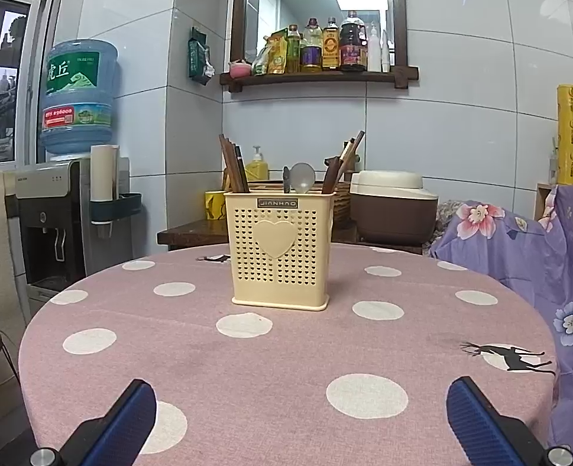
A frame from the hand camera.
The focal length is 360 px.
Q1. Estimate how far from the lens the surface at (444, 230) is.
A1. around 92.3 centimetres

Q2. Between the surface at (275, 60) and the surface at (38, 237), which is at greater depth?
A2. the surface at (275, 60)

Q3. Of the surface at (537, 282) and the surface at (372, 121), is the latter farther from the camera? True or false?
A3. true

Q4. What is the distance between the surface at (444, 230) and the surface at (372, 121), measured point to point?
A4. around 59.9 centimetres

